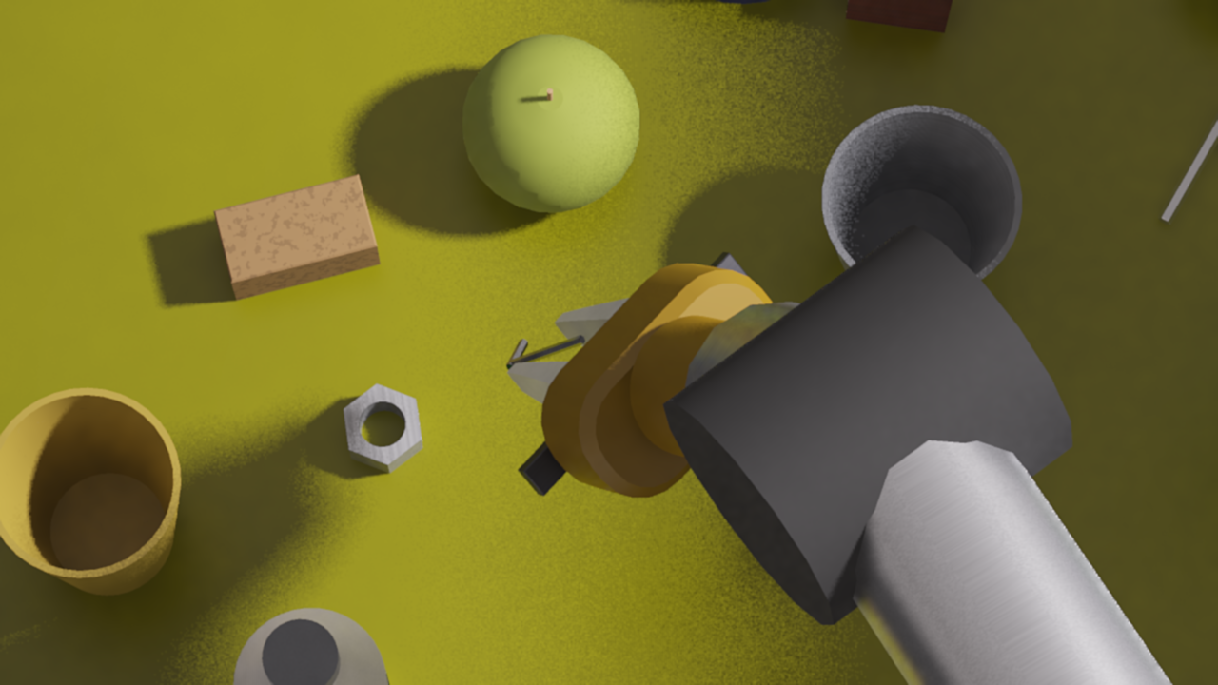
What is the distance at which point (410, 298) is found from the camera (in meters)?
1.891

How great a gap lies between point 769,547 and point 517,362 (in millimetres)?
266

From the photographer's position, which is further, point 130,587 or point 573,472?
point 130,587

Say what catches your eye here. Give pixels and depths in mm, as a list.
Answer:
- hex key (543, 352): 1771 mm
- cup (89, 489): 1864 mm

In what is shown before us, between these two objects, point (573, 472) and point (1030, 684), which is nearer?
point (1030, 684)

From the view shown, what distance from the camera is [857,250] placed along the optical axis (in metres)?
1.893

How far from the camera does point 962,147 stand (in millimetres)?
1851

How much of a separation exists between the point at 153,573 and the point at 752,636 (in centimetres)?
26.3

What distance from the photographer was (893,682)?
184.7cm

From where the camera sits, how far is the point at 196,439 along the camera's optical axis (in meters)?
1.874

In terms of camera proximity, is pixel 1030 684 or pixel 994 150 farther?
pixel 994 150

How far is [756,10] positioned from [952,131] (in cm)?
13.1

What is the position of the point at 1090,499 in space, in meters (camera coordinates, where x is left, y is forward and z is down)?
(-0.213, 1.868, 0.069)

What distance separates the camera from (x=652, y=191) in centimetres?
190.4

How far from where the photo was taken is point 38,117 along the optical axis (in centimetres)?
191.2

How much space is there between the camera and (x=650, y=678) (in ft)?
6.060

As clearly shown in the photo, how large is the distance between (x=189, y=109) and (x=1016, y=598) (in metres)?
0.585

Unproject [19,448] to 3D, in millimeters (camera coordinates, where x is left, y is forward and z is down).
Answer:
(250, 1792, 45)
